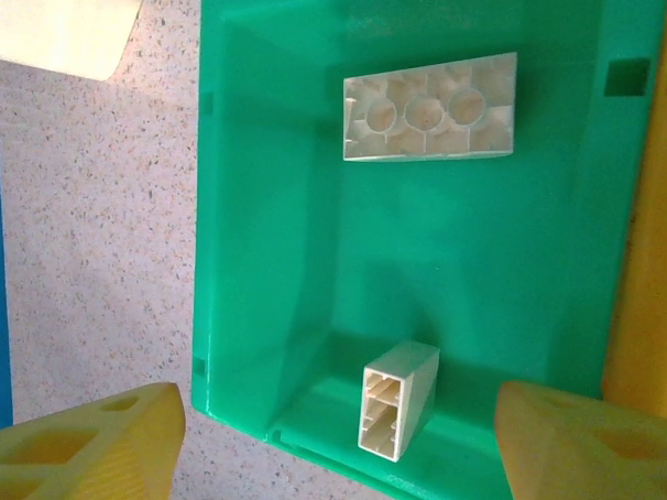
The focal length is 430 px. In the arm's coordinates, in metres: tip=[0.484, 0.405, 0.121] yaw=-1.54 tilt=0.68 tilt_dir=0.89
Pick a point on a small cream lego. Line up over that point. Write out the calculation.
Small cream lego: at (398, 400)
Where the gripper would land: (463, 321)
Offset right in the picture: about -0.011 m
Offset up in the picture: about -0.022 m
Picture right, in the arm's axes = (cos(yaw), sin(yaw)) = (cos(-1.54), sin(-1.54)) = (0.031, -1.000)
Picture up, in the arm's axes = (-sin(yaw), cos(yaw)) = (1.000, 0.031)
Move = offset right * picture right + offset up * picture up = -0.011 * (0.031, -1.000) + (-0.022) * (1.000, 0.031) = (-0.022, 0.010) m
New position = tip + move = (0.484, 0.405) + (-0.022, 0.010) = (0.462, 0.415) m
Distance to move = sqrt((-0.022)^2 + 0.010^2) = 0.024 m
Lined up to begin with (within 0.02 m)? 0.024 >= 0.02, so no
